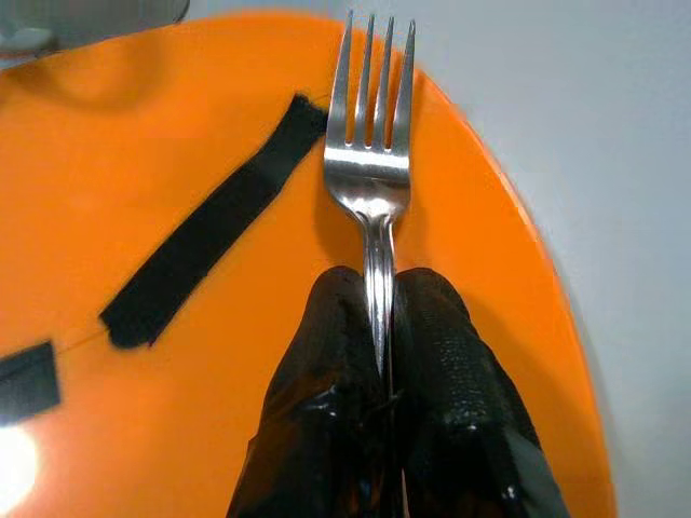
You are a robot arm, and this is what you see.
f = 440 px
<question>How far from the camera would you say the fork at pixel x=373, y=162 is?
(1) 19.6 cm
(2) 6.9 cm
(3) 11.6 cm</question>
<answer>(3) 11.6 cm</answer>
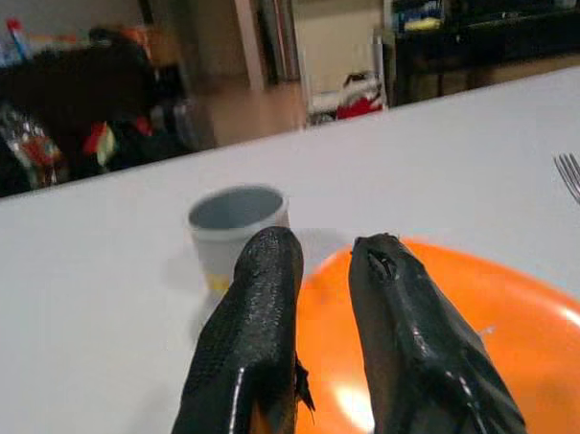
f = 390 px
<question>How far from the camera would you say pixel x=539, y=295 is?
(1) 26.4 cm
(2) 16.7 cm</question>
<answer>(1) 26.4 cm</answer>
